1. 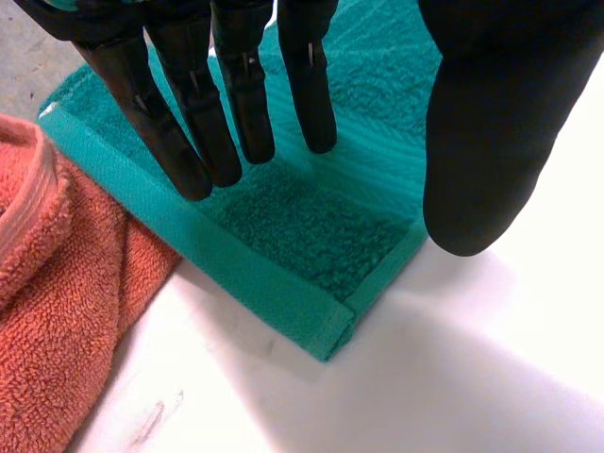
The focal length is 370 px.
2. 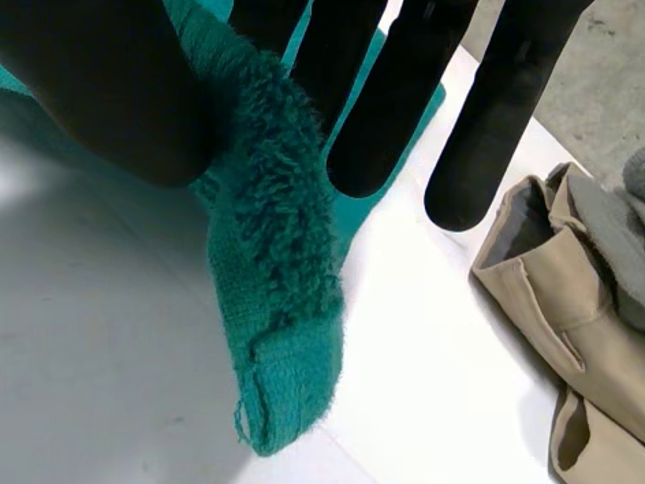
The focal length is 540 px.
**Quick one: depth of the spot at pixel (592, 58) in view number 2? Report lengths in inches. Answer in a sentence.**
The camera depth at the spot at pixel (592, 58) in view number 2 is 22.1in.

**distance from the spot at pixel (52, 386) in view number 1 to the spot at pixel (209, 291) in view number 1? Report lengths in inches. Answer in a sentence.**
The distance separating the spot at pixel (52, 386) in view number 1 and the spot at pixel (209, 291) in view number 1 is roughly 2.8in.

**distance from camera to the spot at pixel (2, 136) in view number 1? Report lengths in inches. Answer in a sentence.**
Relative to the camera, the spot at pixel (2, 136) in view number 1 sits at a depth of 6.3in.

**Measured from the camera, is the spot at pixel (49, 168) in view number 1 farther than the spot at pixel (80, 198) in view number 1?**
no

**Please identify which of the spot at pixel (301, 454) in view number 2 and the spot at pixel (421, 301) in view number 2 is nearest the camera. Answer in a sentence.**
Of the spot at pixel (301, 454) in view number 2 and the spot at pixel (421, 301) in view number 2, the lower depth value goes to the spot at pixel (301, 454) in view number 2.

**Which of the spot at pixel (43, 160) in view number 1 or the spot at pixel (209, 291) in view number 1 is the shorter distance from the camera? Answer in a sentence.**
Out of the spot at pixel (43, 160) in view number 1 and the spot at pixel (209, 291) in view number 1, closest to the camera is the spot at pixel (43, 160) in view number 1.

